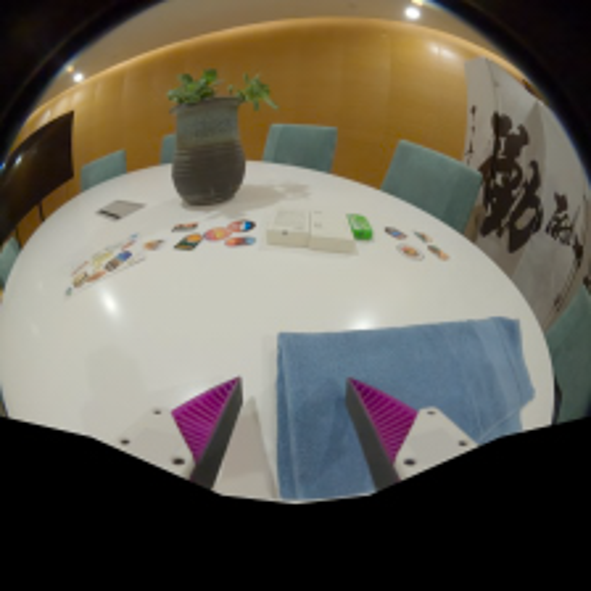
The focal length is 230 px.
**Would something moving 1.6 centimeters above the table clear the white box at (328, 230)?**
no

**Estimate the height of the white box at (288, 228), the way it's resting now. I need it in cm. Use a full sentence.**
The white box at (288, 228) rises 3.0 centimeters from the table.

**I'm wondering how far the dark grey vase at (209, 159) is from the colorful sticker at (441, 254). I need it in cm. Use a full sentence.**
A straight line from the colorful sticker at (441, 254) to the dark grey vase at (209, 159) would be 56.9 centimeters long.

